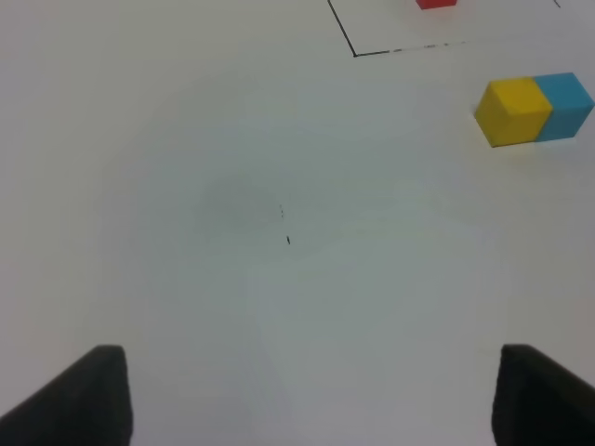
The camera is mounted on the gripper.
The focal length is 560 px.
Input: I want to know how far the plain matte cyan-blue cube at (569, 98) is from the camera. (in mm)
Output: 455 mm
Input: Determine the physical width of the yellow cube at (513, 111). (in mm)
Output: 60 mm
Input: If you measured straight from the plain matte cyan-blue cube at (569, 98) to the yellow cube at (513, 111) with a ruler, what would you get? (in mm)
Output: 52 mm
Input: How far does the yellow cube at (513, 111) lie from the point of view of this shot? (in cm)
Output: 44.3 cm
